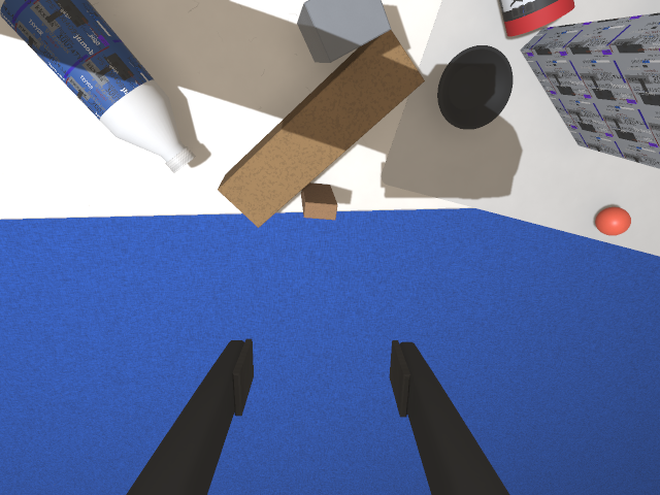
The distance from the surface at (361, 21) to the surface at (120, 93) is 0.230 metres.
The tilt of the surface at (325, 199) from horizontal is 89°.
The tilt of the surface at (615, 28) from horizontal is 90°.
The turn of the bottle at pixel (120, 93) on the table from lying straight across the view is 56°.
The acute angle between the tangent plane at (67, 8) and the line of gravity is 46°.
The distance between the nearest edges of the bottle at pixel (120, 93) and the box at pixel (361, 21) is 0.150 metres.
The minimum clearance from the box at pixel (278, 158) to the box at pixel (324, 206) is 0.009 metres.
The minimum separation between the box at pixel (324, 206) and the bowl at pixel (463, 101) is 0.151 metres.
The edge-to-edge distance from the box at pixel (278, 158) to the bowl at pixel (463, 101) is 0.030 metres.
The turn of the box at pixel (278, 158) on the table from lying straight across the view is 41°.
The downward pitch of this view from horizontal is 63°.
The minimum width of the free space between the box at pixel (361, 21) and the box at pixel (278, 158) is 0.008 metres.
